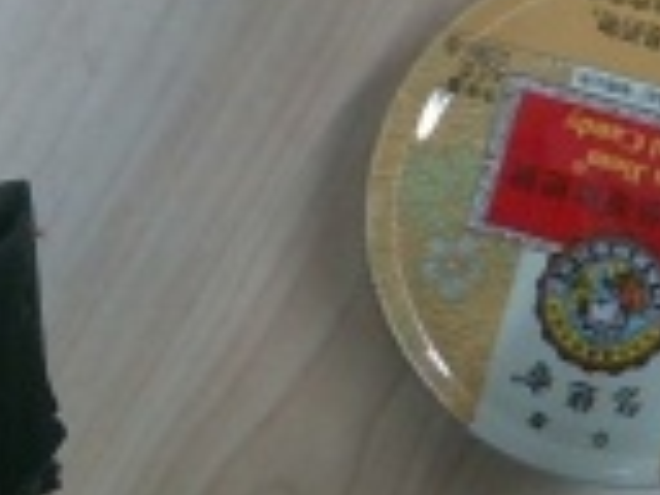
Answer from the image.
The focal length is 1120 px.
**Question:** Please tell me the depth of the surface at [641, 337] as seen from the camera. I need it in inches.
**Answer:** 5.6 in

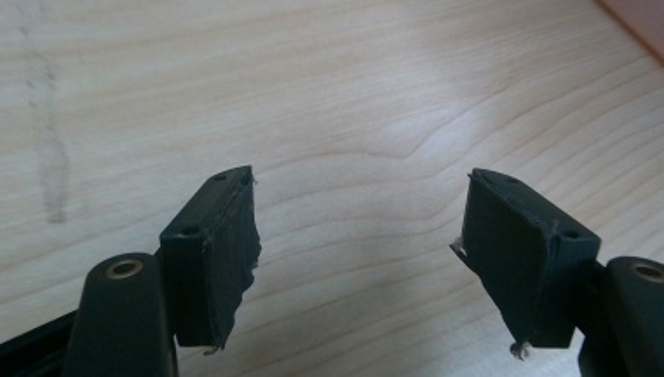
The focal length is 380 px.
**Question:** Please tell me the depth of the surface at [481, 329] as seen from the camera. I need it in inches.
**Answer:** 4.6 in

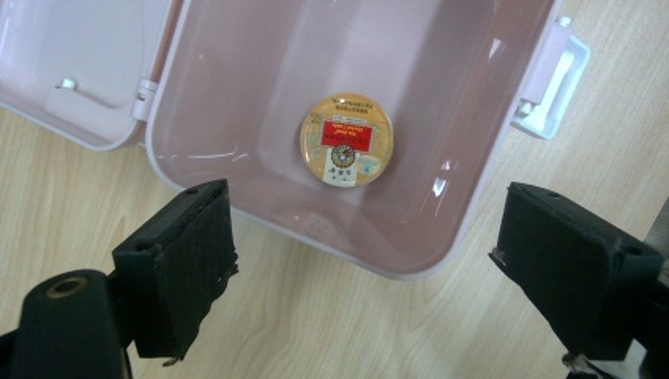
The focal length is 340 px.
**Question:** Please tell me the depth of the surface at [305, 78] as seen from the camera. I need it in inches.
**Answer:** 10.8 in

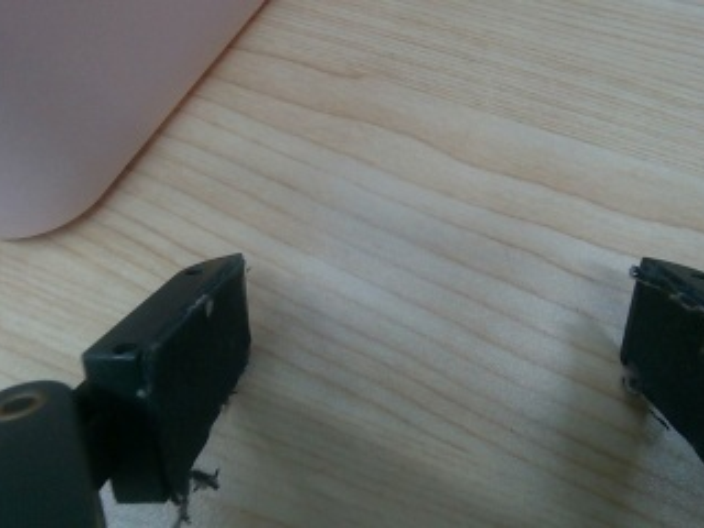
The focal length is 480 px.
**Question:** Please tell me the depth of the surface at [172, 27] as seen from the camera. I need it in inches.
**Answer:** 5.6 in

